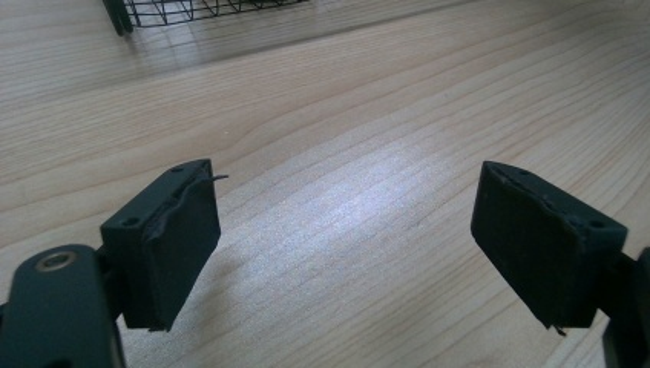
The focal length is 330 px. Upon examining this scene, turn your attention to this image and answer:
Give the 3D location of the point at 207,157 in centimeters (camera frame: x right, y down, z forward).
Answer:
(-5.1, -1.2, 14.4)

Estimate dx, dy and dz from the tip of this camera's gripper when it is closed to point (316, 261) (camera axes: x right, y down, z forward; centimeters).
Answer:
(-1.3, 2.2, 1.5)

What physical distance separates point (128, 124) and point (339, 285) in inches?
4.50

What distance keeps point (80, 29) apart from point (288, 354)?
18.6cm

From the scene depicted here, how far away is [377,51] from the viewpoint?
0.20 meters

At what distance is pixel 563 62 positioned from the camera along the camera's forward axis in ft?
0.74

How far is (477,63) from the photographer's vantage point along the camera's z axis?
0.21m

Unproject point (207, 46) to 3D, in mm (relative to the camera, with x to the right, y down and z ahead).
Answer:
(-63, -74, 177)

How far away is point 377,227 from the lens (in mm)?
140

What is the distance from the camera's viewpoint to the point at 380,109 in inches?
6.88

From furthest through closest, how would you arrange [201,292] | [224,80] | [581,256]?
[224,80], [201,292], [581,256]

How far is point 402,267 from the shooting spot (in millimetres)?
133

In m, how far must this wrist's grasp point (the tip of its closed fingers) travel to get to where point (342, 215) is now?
0.03

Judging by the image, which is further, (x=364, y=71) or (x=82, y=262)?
(x=364, y=71)

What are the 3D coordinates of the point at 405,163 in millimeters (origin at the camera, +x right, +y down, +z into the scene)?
(38, -10, 160)

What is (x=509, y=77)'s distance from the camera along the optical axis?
207 millimetres

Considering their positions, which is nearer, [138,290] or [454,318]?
[138,290]

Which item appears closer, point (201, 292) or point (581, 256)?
point (581, 256)

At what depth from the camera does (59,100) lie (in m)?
0.15

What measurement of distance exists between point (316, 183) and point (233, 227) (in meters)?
0.04

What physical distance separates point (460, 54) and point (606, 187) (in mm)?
111

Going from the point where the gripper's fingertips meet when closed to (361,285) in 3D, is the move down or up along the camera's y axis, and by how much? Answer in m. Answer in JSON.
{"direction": "down", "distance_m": 0.031}

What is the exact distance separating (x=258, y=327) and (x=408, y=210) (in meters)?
0.08

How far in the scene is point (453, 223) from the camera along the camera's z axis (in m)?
0.15

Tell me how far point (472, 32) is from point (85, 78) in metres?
0.23

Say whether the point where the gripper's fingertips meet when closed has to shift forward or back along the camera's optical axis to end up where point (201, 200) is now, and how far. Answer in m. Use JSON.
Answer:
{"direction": "back", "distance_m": 0.023}

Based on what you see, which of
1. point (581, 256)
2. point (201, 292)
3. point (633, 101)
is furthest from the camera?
point (633, 101)
